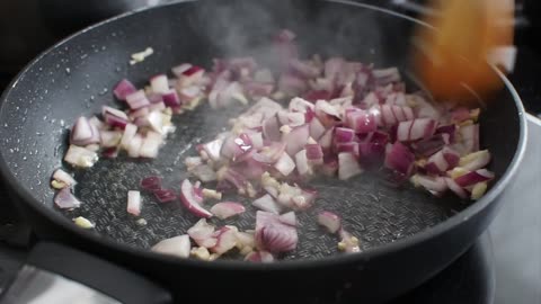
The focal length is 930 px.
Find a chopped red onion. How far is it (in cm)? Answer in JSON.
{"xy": [274, 233], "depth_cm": 41.1}
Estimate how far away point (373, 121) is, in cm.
48.1
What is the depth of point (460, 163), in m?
0.459
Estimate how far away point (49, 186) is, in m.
0.456
